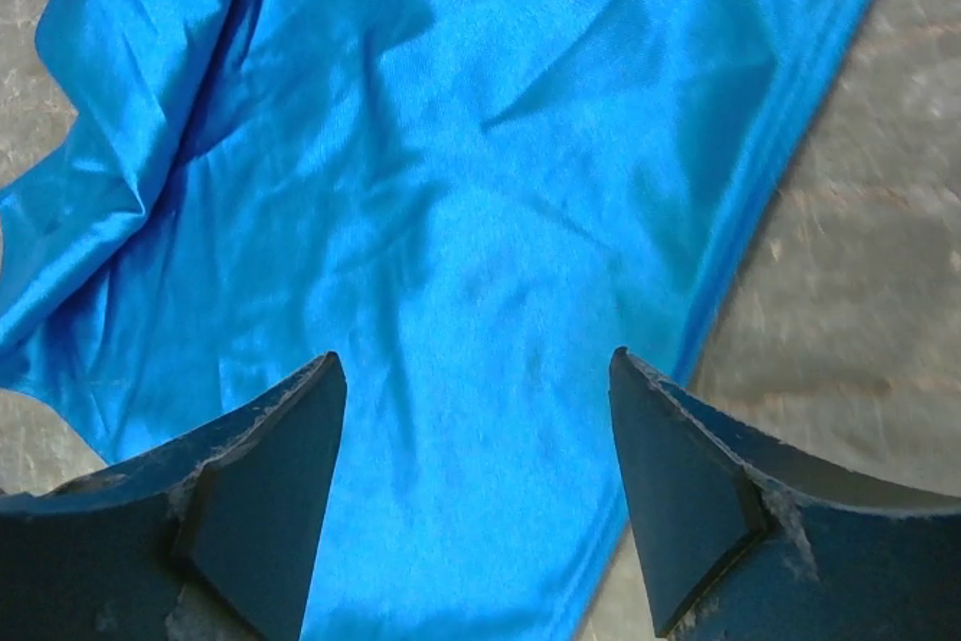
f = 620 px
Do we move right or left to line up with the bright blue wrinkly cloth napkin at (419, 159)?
Horizontally, the bright blue wrinkly cloth napkin at (419, 159) is offset from the gripper to the left.

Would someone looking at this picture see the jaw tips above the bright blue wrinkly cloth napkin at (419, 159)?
No.

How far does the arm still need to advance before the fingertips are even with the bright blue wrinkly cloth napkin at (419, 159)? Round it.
The along-axis distance from the fingertips to the bright blue wrinkly cloth napkin at (419, 159) works out to 10cm.

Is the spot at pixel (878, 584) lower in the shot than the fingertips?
Yes.

